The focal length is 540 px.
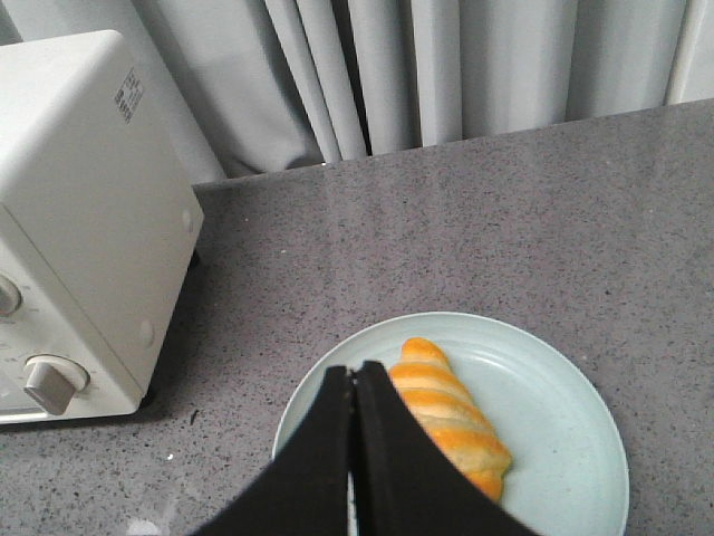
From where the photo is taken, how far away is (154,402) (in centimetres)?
39.7

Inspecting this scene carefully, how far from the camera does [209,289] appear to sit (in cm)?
47.5

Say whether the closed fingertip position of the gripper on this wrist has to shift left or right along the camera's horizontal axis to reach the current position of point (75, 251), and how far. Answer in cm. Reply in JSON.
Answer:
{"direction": "left", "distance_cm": 15.9}

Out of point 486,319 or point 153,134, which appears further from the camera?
point 153,134

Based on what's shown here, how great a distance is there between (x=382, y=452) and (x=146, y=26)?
1.813ft

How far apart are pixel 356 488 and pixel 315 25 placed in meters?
0.478

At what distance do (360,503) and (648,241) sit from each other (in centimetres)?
41.9

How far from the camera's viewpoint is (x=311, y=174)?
578mm

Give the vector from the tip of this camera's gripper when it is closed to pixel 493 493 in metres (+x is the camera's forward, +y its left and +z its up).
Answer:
(0.174, -0.069, -0.093)

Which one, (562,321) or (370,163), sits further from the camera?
(370,163)

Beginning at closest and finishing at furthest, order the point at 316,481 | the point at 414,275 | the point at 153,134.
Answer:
the point at 316,481, the point at 153,134, the point at 414,275

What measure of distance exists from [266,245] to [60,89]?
223 mm

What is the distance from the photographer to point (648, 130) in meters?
0.543

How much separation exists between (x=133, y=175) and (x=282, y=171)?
23.0 cm

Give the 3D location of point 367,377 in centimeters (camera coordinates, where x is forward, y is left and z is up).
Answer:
(10.4, -0.1, -2.3)

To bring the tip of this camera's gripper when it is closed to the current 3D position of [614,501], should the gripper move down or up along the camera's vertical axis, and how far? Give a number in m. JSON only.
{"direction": "down", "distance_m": 0.095}

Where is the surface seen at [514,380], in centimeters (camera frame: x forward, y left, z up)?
(35.9, -10.0, -8.1)

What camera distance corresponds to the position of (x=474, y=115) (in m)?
0.585

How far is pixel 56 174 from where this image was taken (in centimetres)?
29.6

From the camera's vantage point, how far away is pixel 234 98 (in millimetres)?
573

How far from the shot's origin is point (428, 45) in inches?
20.08

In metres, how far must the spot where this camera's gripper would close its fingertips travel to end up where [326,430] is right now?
0.033

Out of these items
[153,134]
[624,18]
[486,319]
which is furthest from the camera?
[624,18]

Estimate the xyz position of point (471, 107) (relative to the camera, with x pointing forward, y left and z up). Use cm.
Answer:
(57.8, -11.6, 15.7)

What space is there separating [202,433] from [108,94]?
0.232m

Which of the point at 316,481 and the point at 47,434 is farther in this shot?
the point at 47,434

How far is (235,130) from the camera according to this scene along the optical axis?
59.9 centimetres
